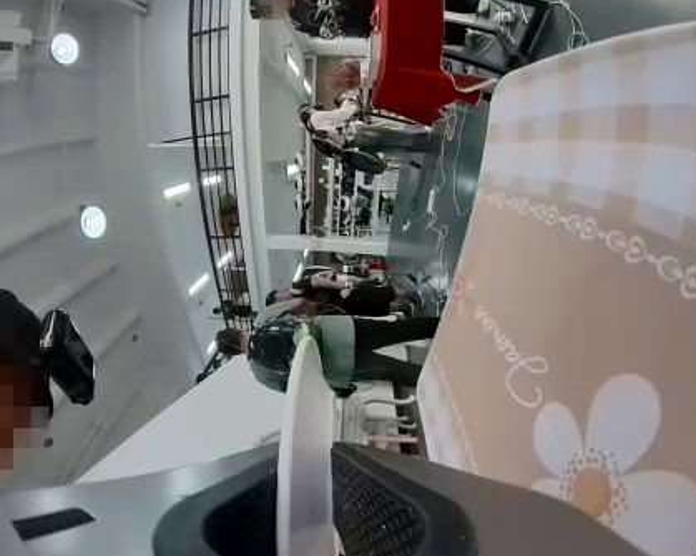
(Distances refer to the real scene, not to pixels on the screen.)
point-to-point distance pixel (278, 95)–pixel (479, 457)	5.93 m
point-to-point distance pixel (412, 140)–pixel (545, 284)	2.85 m
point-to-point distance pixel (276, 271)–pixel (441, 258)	3.94 m
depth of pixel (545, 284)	0.23 m
